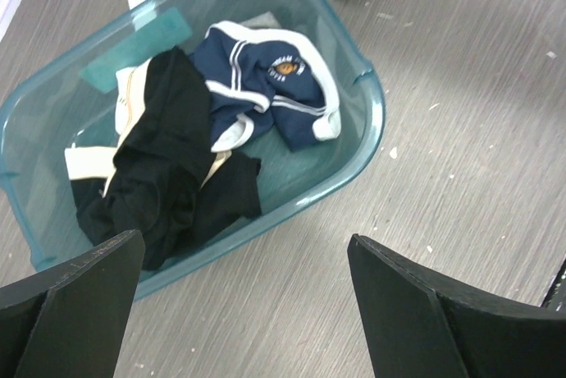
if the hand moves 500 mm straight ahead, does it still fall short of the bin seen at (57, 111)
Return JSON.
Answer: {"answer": false}
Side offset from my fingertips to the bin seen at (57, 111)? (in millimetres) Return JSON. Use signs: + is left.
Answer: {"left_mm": 210}
